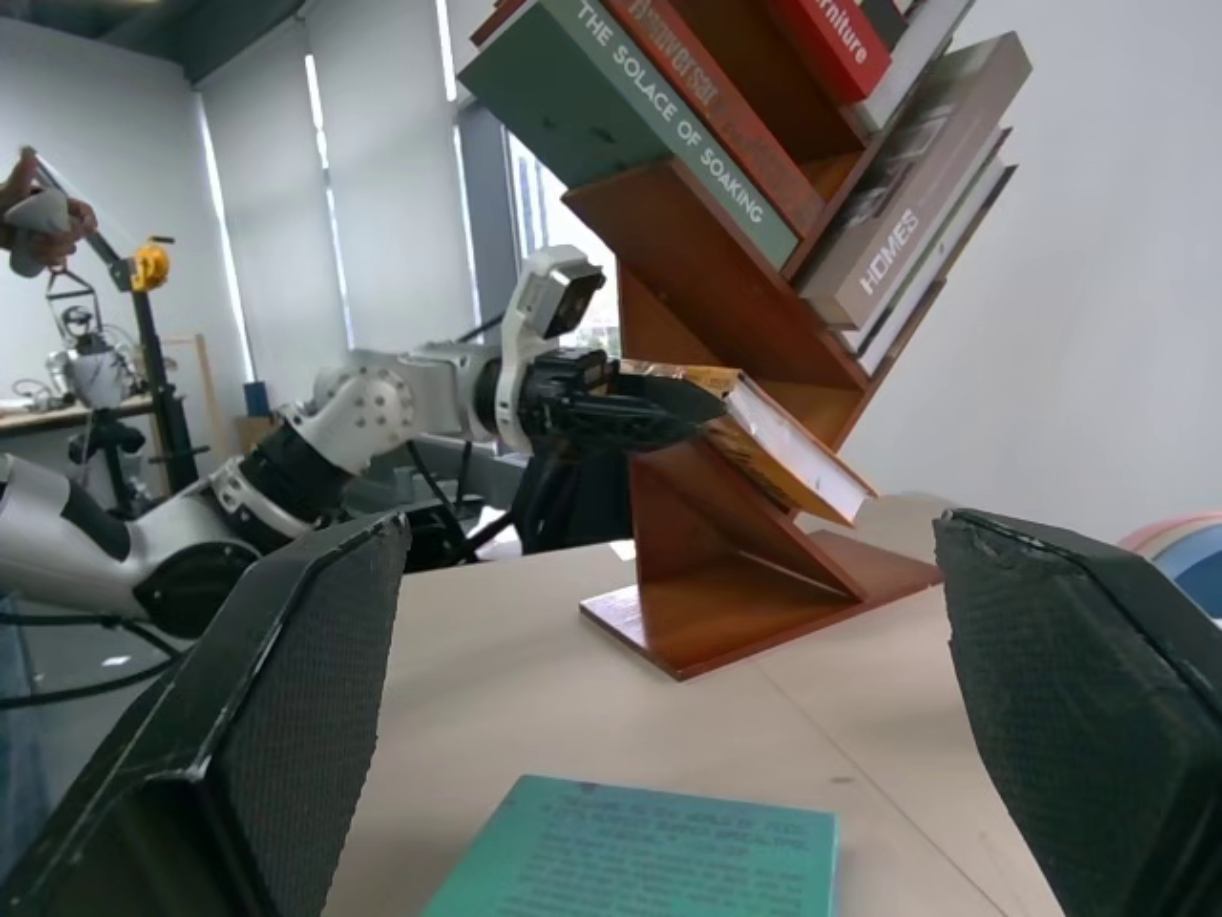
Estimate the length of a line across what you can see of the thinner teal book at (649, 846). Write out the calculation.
Actual size ≈ 14.4 cm
Opposite edges: (474, 846), (837, 846)
Size in pixels = 837 - 474 = 363 px
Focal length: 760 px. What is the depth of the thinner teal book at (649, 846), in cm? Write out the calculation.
Depth = focal length · actual size / size in pixels = 760 · 14.4 / 363 = 30.1 cm
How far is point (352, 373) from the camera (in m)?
0.452
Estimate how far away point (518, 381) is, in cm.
41.1
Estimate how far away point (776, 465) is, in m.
0.419
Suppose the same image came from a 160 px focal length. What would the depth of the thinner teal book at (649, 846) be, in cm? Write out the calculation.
Depth = focal length · actual size / size in pixels = 160 · 14.4 / 363 = 6.3 cm
